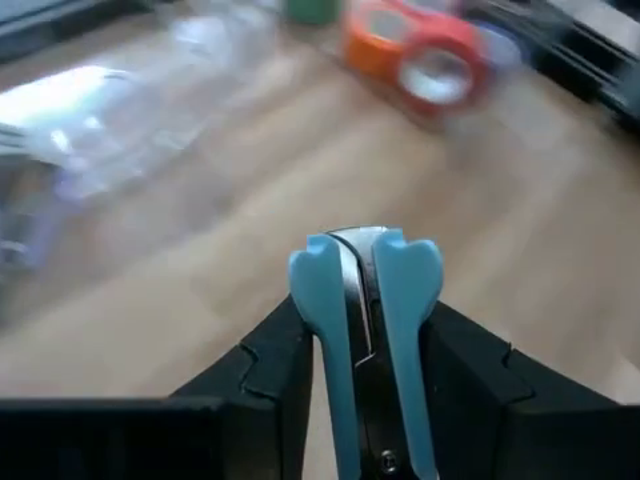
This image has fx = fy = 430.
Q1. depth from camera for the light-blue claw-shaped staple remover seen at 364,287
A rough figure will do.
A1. 92 mm

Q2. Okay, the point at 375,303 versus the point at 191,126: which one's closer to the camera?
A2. The point at 375,303

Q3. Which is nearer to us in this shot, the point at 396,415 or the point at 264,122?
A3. The point at 396,415

